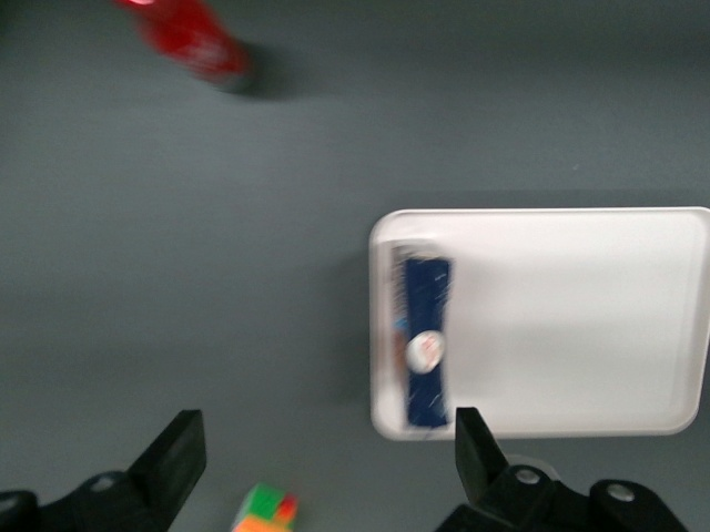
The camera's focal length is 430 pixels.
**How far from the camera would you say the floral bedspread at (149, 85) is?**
I don't see any floral bedspread in this image.

**Depth reading at the tray at (577, 323)?**
I'd estimate 18.2 in.

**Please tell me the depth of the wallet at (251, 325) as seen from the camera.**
I can't spot any wallet.

**How far does point (242, 495) sit from point (138, 509)?**
Somewhere around 19.2 in.

**Give me the depth of point (338, 242).**
I'd estimate 17.4 in.

